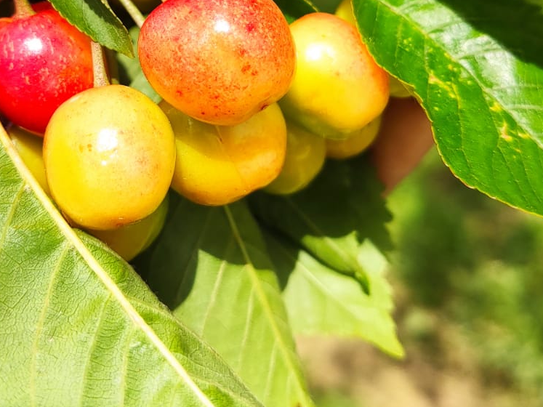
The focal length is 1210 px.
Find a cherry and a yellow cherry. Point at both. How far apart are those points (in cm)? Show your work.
Cherry: pixel (218, 50), depth ≈ 15.5 cm
Yellow cherry: pixel (109, 157), depth ≈ 15.6 cm
Gap in the image plane ≈ 2.0 cm
Depth gap = 15.6 - 15.5 = 0.1 cm
Total distance = √(gap in the image plane² + depth gap²) = √(2.0² + 0.1²) = 2.0 cm
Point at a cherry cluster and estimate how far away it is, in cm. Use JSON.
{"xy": [185, 39], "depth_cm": 15.8}
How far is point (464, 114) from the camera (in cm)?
16.6
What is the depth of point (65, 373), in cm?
15.7
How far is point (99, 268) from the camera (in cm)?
16.1
